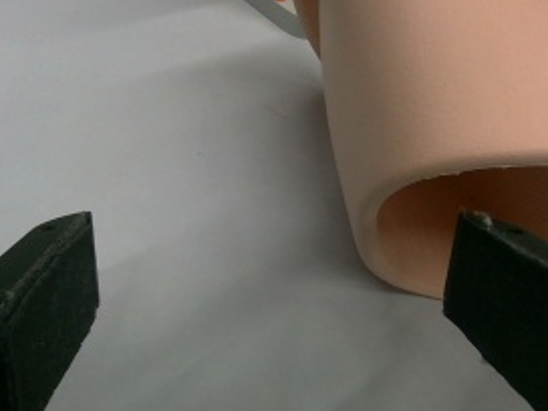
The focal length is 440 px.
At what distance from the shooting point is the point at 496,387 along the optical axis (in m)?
0.137

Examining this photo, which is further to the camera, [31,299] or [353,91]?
[353,91]

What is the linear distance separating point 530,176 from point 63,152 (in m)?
0.172

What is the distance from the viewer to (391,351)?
0.455ft

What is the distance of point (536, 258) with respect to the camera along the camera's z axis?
0.078m

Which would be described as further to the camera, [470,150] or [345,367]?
[345,367]

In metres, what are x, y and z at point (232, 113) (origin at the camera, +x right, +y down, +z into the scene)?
(-0.019, -0.042, 0.199)

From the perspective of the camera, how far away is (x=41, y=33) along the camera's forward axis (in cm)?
21.9

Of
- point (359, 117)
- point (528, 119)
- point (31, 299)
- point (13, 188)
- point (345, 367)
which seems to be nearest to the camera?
point (31, 299)

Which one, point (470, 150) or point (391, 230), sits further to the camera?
point (391, 230)

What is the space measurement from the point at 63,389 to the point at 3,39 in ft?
0.609

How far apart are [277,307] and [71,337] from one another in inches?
2.85

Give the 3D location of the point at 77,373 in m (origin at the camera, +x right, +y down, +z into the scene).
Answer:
(-0.055, 0.047, 0.118)

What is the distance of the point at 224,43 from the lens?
23.6 centimetres

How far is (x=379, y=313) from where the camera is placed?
0.480 feet

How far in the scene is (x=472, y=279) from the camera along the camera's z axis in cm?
9.2

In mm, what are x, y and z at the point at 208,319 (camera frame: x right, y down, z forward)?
(-21, 36, 135)

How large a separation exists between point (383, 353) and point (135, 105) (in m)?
0.143

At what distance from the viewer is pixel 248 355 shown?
0.427 feet

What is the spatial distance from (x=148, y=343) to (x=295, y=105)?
130mm

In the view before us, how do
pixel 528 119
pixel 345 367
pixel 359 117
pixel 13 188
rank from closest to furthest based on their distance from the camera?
pixel 528 119
pixel 359 117
pixel 345 367
pixel 13 188

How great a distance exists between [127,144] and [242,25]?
115mm

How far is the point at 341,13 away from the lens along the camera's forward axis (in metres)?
0.128
